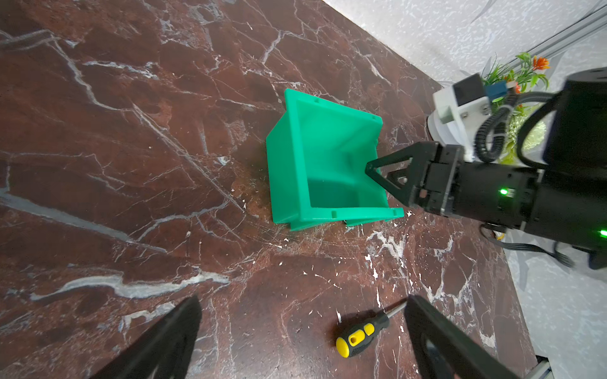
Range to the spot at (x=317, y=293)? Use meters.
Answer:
0.249 meters
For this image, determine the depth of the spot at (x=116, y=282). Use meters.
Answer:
0.162 meters
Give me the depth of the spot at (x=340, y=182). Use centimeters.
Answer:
31.1 centimeters
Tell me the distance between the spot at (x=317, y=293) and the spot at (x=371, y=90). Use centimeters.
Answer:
37.2 centimeters
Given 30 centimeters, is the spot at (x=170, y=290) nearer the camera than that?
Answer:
Yes
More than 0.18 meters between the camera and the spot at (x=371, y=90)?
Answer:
Yes
